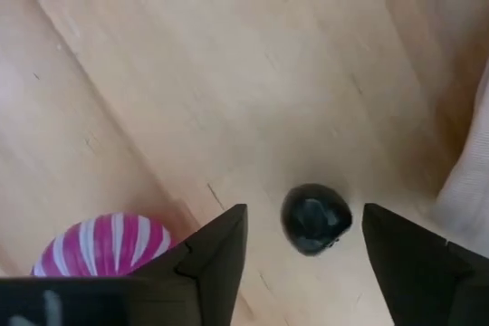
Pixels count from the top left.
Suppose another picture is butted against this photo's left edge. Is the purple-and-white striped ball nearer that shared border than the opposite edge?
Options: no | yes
yes
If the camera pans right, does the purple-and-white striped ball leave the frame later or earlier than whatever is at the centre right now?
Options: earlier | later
earlier
